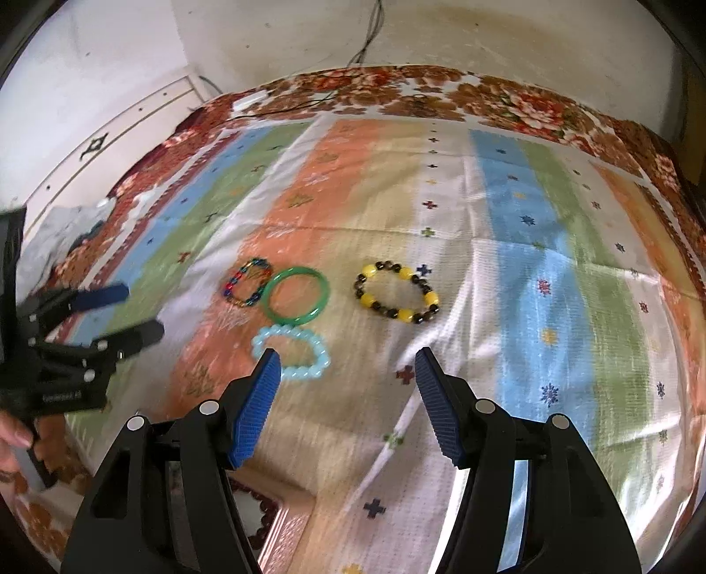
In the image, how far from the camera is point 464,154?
424 millimetres

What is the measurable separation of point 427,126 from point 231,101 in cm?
80.0

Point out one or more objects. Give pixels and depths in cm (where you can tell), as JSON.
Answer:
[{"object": "striped cloth", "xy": [552, 265], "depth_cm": 25.6}, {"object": "metal tin", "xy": [265, 521]}, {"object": "green bangle", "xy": [297, 295]}, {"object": "white headboard", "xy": [110, 141]}]

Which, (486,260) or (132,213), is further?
(132,213)

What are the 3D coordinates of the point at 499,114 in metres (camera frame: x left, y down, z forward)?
(-0.400, -0.474, 0.543)

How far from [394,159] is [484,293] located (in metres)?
0.294

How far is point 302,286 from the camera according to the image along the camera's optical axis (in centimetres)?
28.8

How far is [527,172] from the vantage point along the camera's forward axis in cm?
38.2

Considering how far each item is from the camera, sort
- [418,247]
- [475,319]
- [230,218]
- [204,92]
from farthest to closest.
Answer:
[204,92] > [230,218] > [418,247] > [475,319]

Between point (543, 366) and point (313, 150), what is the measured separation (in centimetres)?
51.6

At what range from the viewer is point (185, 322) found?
0.892 ft

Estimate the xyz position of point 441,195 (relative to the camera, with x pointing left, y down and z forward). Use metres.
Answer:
(-0.125, -0.132, 0.351)

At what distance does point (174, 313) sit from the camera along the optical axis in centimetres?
28.0

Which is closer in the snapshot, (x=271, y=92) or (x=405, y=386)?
(x=405, y=386)

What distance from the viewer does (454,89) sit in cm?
60.8

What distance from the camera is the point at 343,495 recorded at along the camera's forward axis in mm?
157

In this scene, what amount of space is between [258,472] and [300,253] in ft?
0.783

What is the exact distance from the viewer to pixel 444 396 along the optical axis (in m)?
0.082
